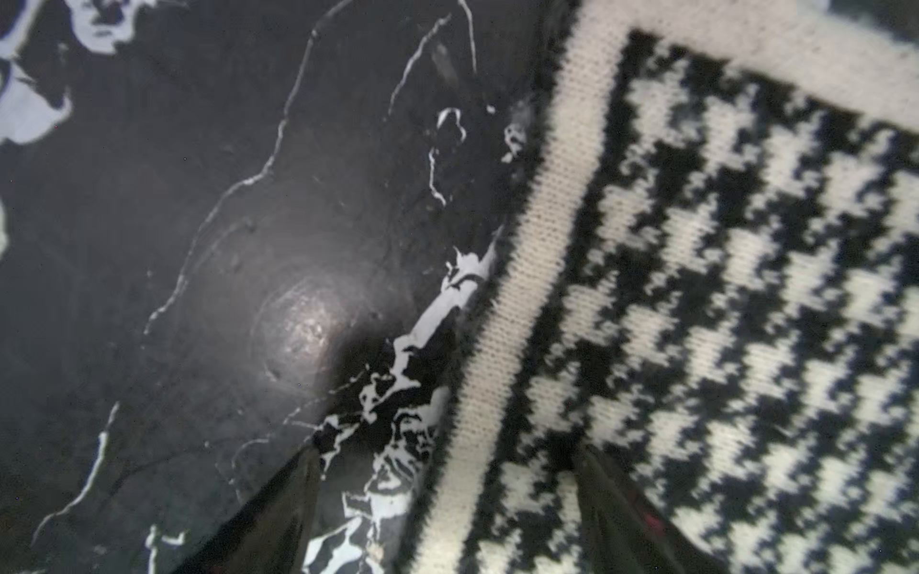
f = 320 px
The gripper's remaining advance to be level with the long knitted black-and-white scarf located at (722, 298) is 1.4 cm.
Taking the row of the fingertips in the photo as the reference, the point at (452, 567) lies below it.
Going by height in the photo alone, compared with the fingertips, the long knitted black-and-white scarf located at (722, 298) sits higher.
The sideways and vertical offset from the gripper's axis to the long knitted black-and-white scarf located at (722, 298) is 7.4 cm to the right and 4.4 cm up.
